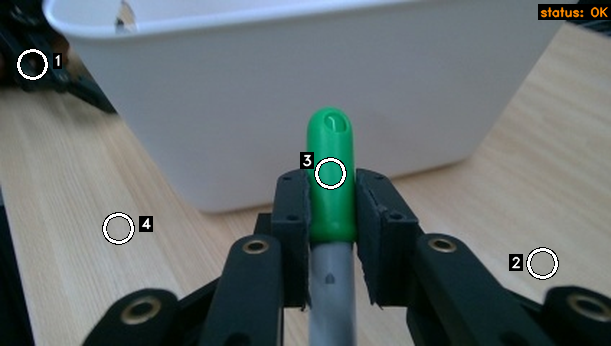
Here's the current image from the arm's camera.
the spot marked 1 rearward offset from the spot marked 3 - 17.0 cm
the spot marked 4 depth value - 23.1 cm
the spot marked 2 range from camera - 20.6 cm
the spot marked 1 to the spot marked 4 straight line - 17.2 cm
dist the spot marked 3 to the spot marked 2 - 19.2 cm
